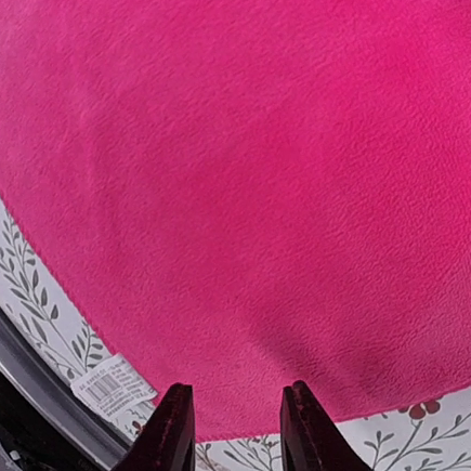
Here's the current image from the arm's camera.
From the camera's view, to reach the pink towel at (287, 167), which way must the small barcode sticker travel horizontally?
right

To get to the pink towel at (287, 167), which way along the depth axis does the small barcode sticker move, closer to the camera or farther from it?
closer

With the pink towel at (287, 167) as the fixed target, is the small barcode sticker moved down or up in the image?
up

